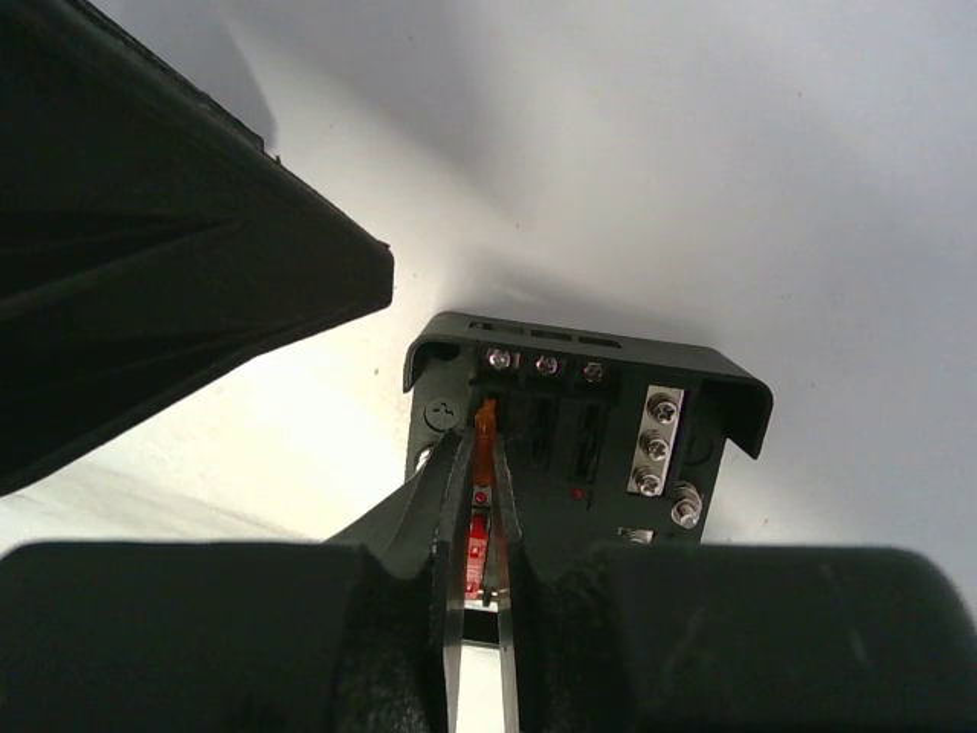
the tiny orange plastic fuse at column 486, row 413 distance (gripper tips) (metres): 0.009
